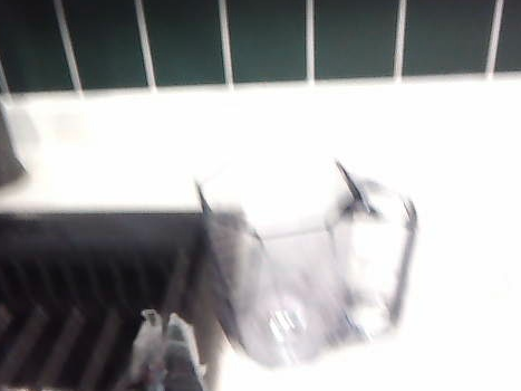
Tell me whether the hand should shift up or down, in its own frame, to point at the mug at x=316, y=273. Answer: down
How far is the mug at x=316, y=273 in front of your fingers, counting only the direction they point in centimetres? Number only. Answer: 17.6
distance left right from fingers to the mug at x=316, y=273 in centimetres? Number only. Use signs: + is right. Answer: 7.4
